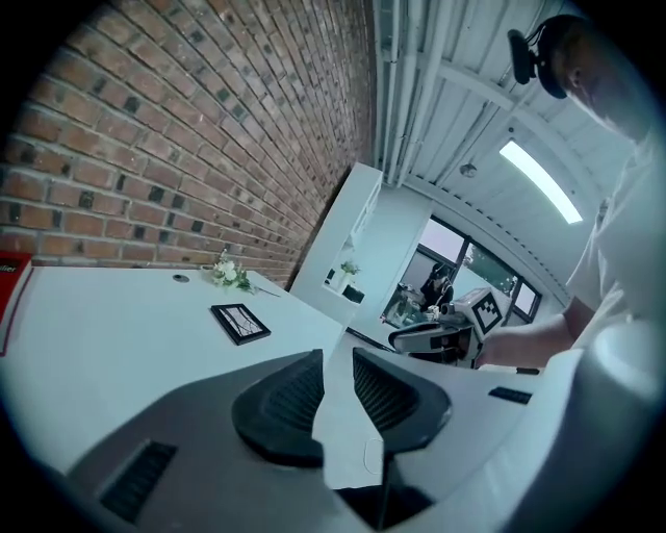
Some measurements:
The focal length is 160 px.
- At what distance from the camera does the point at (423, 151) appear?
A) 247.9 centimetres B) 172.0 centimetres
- B) 172.0 centimetres
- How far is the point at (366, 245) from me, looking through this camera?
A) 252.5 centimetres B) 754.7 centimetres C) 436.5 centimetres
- A) 252.5 centimetres
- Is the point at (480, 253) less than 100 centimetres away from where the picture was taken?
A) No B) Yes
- A) No
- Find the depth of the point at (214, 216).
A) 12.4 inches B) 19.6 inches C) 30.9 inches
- B) 19.6 inches
